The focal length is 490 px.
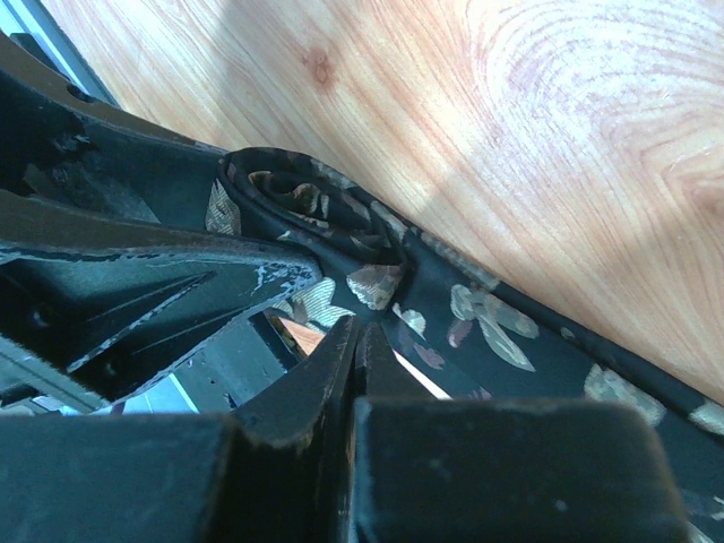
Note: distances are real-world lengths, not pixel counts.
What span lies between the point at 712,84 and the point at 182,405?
35.0 cm

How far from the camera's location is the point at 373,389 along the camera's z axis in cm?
8.9

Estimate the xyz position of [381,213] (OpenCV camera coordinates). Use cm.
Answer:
(0.7, -2.1, 17.2)

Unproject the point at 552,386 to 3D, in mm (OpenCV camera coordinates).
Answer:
(57, 34, 142)

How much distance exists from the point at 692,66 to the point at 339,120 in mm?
109

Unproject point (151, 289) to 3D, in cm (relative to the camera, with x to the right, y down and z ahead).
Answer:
(-6.1, 0.5, 14.3)

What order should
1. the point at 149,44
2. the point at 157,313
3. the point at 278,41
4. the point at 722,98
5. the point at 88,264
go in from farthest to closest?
the point at 149,44, the point at 278,41, the point at 157,313, the point at 88,264, the point at 722,98

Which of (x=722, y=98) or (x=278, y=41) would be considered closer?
(x=722, y=98)

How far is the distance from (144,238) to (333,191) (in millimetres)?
68

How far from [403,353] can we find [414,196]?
0.059m

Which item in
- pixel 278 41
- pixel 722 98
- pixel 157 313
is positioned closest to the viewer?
pixel 722 98

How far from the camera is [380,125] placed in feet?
0.541

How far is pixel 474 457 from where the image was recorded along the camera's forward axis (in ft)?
0.103

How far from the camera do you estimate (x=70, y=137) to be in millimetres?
158

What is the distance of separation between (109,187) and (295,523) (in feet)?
0.499

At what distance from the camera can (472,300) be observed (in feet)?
0.501

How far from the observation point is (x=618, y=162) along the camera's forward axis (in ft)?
0.396

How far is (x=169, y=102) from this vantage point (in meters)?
0.243

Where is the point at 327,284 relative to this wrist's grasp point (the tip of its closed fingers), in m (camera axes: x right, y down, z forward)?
(-0.011, -0.013, 0.015)

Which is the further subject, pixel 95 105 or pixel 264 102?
pixel 264 102

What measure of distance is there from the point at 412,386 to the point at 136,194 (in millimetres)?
134

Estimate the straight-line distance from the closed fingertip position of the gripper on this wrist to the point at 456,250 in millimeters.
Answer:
43

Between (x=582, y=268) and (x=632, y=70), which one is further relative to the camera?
(x=582, y=268)

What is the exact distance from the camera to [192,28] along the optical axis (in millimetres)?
212

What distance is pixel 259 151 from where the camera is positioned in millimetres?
178

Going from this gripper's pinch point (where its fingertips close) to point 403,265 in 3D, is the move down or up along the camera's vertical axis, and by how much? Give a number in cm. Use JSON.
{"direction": "up", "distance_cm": 1.9}

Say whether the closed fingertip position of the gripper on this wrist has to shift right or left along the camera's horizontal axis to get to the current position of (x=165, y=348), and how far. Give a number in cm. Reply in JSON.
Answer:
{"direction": "left", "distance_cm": 6.4}
